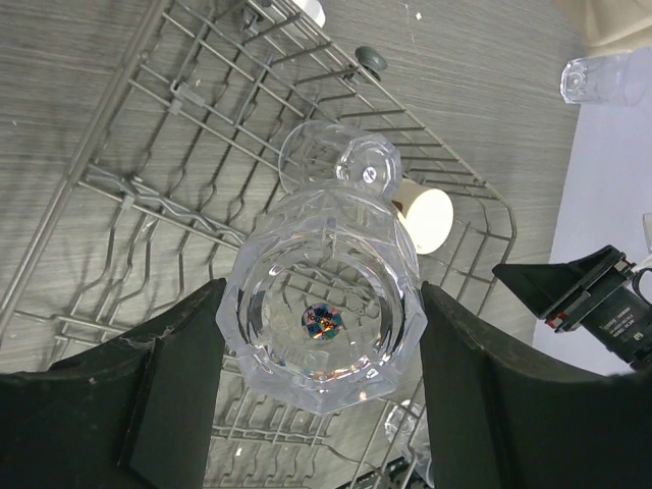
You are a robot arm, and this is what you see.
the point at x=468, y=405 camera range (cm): 8.4
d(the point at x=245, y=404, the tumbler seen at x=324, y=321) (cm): 33.7
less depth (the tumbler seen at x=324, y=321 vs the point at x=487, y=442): point at x=487, y=442
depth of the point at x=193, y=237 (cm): 35.4
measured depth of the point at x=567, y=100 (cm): 62.5
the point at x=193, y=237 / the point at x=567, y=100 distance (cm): 61.3
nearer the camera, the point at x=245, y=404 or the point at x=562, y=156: point at x=245, y=404
